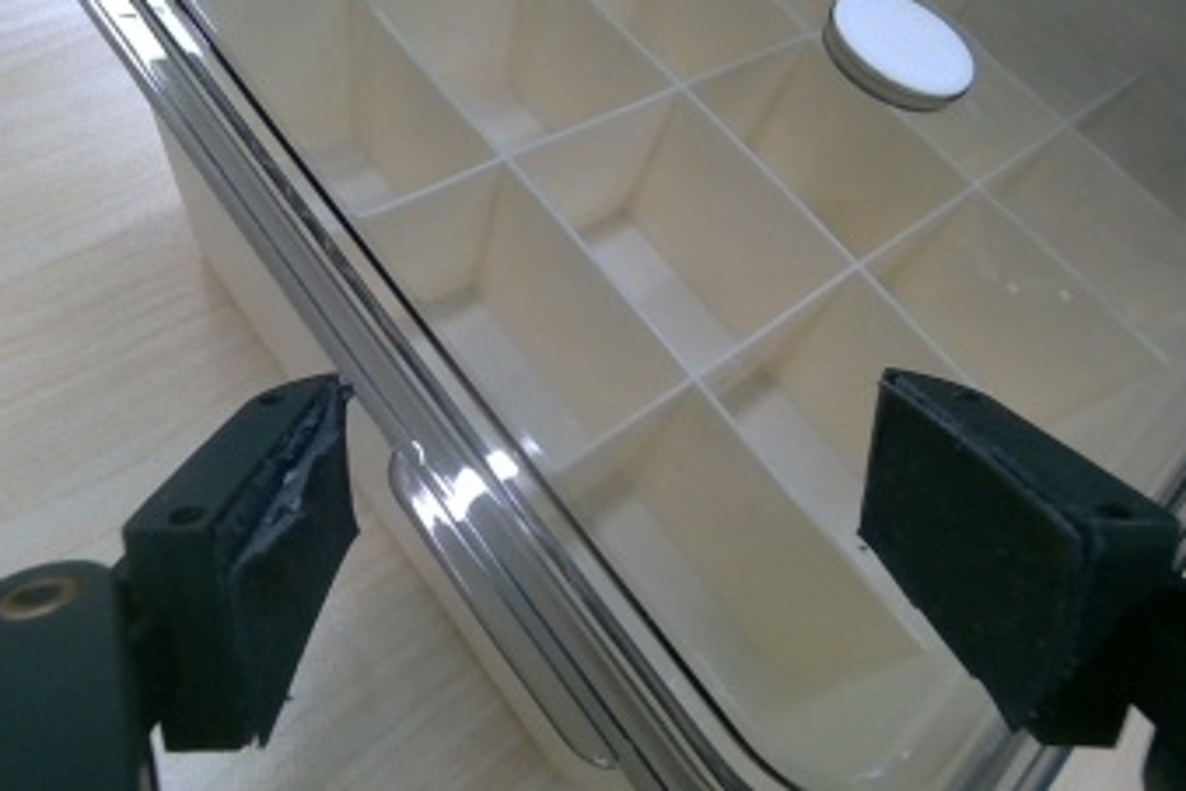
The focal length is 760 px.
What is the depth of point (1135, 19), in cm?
24.6
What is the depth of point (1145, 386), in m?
0.185
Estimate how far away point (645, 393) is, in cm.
16.1
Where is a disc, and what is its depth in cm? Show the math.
Location: (900, 43)
Edge pixels: (831, 15), (972, 86)
Apparent size = sqrt((972 - 831)^2 + (86 - 15)^2) = 158 px
Real size ≈ 3.4 cm
Depth = focal length * real size / apparent size = 760 * 3.4 / 158 = 16.4 cm
